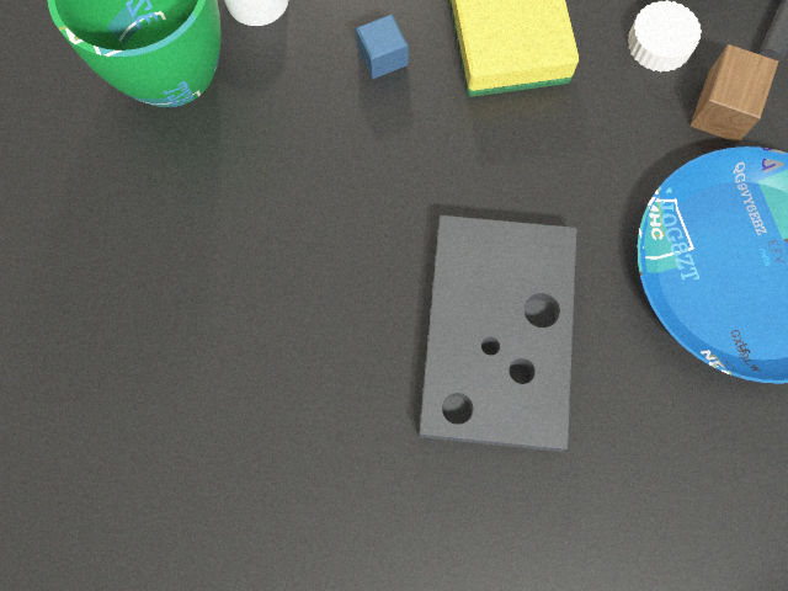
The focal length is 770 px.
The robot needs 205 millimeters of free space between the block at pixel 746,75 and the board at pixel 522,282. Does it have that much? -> no
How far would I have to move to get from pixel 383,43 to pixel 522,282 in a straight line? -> 158 millimeters
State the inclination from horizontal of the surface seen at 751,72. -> 0°
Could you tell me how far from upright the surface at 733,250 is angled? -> 90°
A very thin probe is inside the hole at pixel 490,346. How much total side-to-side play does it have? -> 10 millimeters
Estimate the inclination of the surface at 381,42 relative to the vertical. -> 90°
